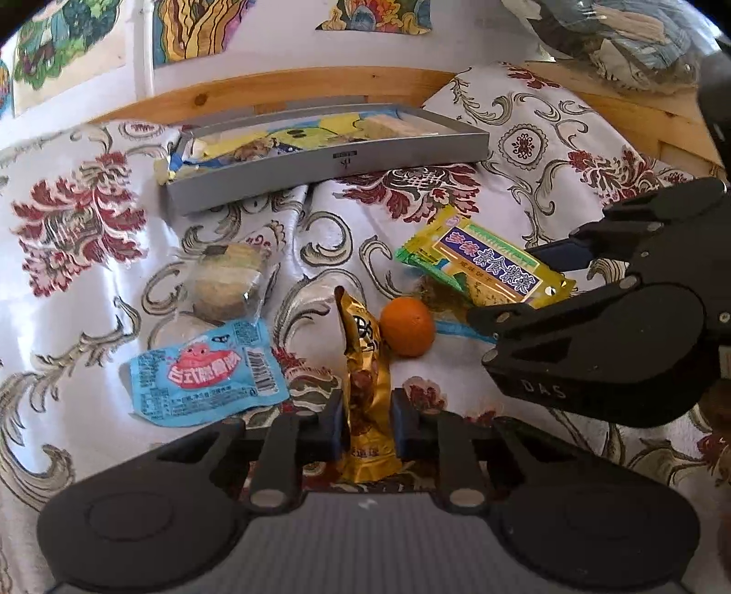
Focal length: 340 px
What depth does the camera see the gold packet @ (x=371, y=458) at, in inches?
5.3 in.
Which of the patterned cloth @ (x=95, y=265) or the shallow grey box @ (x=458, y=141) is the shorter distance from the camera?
The patterned cloth.
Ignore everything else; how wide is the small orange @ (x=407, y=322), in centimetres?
3.2 cm.
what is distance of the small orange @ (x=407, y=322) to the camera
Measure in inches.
7.9 in.
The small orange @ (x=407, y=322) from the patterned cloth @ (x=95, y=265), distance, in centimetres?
24.6 cm.
